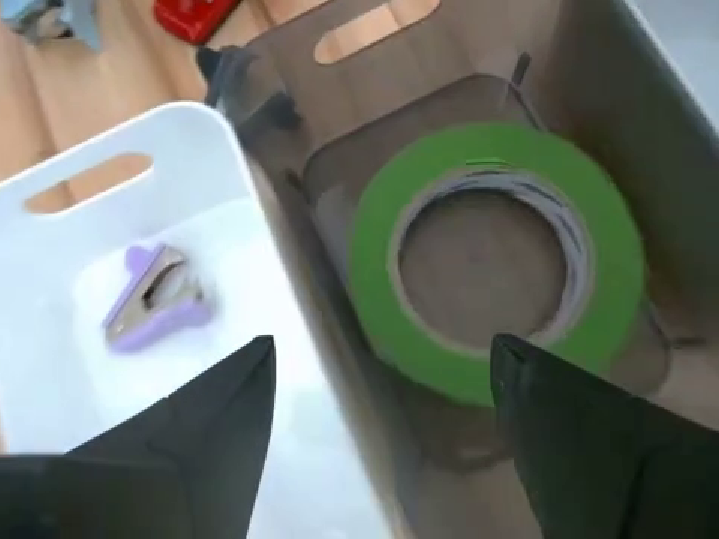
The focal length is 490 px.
- Estimate how far from the lens the purple staple remover near (155,292) is. [centimetres] Just the number.
= 23.4
- For this image, determine the depth of the green tape roll near (496,256). [centimetres] Just the number.
= 23.7
- Measure the straight-line distance from the spot at (261,399) to the spot at (330,255). [centimetres] Just the number.
= 15.9
- How far back from the lens is the spot at (426,264) (centimetres)? Just the number.
= 24.0
- Report the depth value at the spot at (23,256). [centimetres] Just the number.
= 21.6
- Any idea how far the purple staple remover near (155,292) is from the spot at (486,334) (centimetres)? Just the number.
= 16.1
- How far back from the lens is the spot at (486,334) (centimetres)? Just the number.
= 23.3
